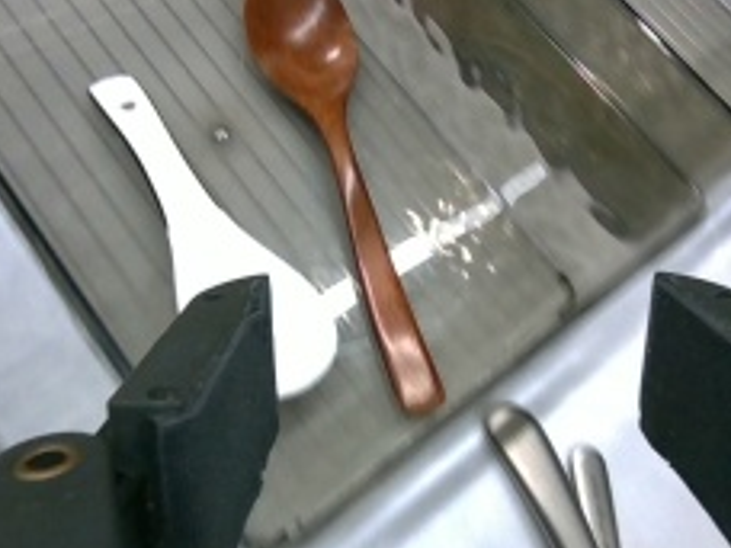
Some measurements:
Point x=81, y=200 sits 0.24 metres from the camera.
In camera coordinates, point x=549, y=274 has a depth of 0.26 metres.
In this photo, of point x=161, y=424 and point x=482, y=395, the one closer to the camera is point x=161, y=424.
